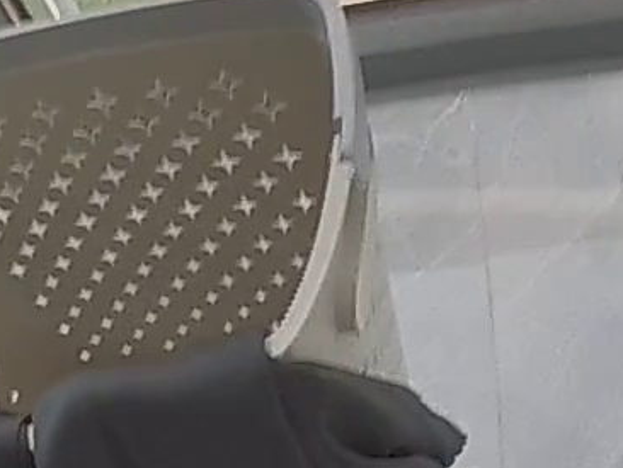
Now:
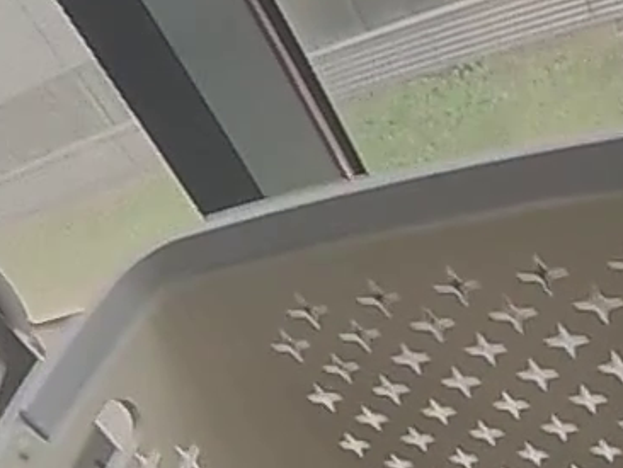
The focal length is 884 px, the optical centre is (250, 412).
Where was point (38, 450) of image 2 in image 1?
out of view
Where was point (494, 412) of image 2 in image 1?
[89, 205]
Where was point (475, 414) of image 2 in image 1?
[76, 208]
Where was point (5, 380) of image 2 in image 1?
out of view
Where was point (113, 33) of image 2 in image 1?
out of view
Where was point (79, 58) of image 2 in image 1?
out of view
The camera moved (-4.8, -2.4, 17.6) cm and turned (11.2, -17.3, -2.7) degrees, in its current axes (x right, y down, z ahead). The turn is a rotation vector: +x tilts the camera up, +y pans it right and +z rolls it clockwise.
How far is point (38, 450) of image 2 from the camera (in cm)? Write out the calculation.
Same point in image 1: out of view, so can't triangulate
Depth by eye ≈ 40.1 cm
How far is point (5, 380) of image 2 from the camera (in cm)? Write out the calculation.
Same point in image 1: out of view, so can't triangulate
Depth by eye ≈ 70.0 cm
